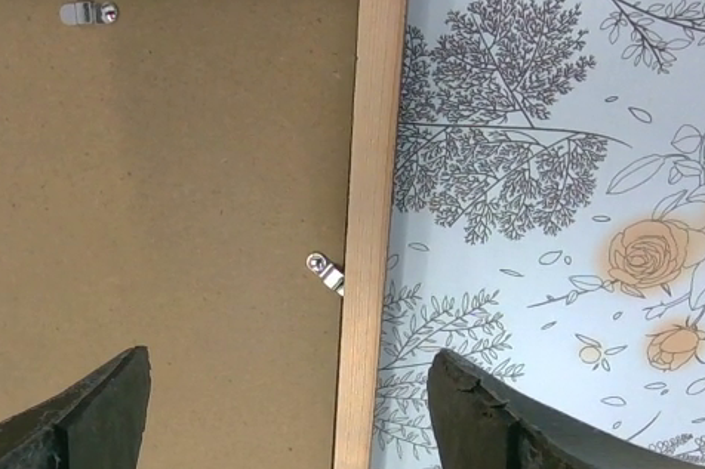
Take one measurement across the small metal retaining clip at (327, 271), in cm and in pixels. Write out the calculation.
True span ≈ 1.9 cm
Opposite edges: (310, 254), (344, 288)
Apparent span = √((344 - 310)² + (288 - 254)²) = 48 px
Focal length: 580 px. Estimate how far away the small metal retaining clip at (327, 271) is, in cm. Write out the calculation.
Distance from the camera = focal length × true span / apparent span = 580 × 1.9 / 48 = 23.0 cm
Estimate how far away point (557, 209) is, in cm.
21.3
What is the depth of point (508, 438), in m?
0.095
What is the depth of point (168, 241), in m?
0.248
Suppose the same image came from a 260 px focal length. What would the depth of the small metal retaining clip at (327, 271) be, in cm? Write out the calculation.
Distance from the camera = focal length × true span / apparent span = 260 × 1.9 / 48 = 10.3 cm
